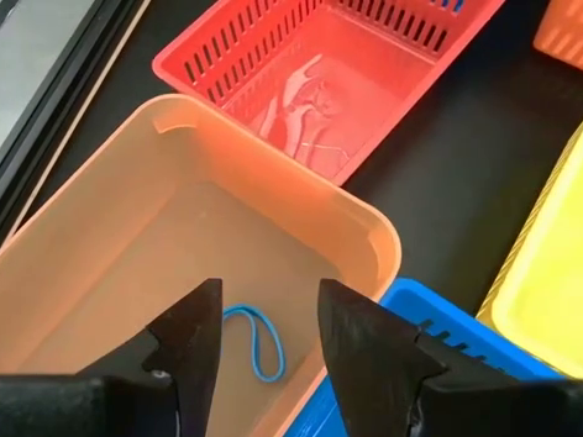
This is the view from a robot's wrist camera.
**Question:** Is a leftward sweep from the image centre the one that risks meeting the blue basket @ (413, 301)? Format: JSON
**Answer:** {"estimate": "no"}

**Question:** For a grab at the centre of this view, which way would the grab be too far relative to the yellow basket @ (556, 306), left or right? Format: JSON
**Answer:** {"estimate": "left"}

